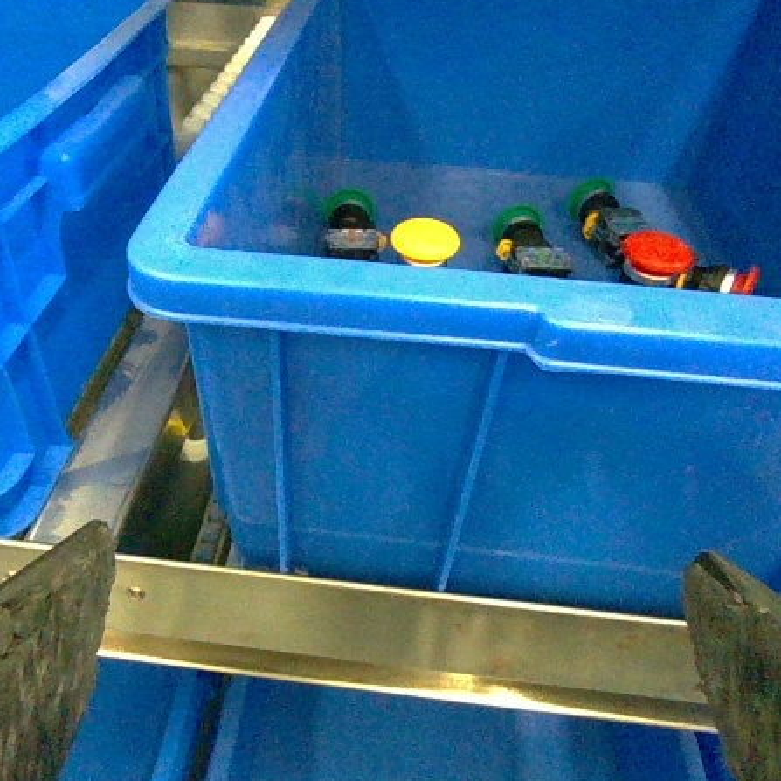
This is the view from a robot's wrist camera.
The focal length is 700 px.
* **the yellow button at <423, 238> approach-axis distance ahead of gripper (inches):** 15
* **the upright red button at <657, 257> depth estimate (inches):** 19
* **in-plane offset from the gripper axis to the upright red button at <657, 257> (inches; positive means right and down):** [+8, +3]
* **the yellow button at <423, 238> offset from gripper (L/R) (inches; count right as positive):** +2
